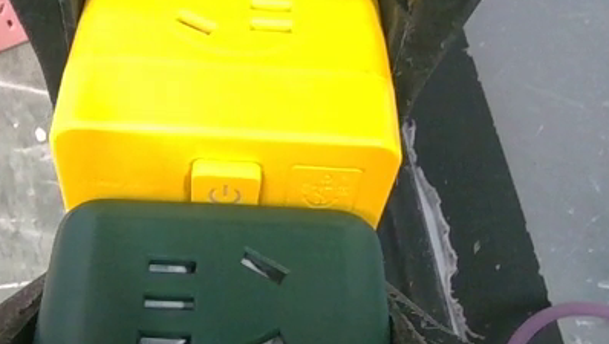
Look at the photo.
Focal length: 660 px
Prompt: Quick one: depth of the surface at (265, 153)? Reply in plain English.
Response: Roughly 110 mm from the viewpoint.

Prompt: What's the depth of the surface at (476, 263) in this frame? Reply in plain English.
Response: About 363 mm.

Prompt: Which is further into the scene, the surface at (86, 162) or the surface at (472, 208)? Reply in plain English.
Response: The surface at (472, 208) is more distant.

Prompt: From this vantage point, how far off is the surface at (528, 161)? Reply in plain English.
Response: 391 mm, roughly.

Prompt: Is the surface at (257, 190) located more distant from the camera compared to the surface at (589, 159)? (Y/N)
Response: N

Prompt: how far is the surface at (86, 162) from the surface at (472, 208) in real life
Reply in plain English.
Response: About 297 mm, straight-line.

